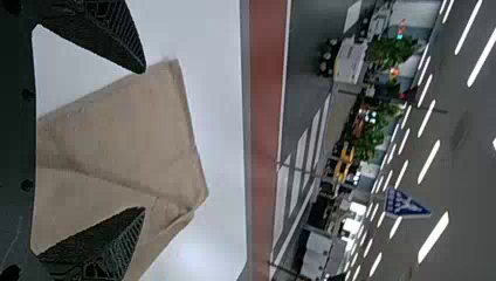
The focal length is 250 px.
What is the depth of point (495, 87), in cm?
400.6
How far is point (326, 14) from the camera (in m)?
4.213
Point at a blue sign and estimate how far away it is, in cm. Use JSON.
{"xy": [401, 206], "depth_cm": 290.9}
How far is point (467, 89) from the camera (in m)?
5.065
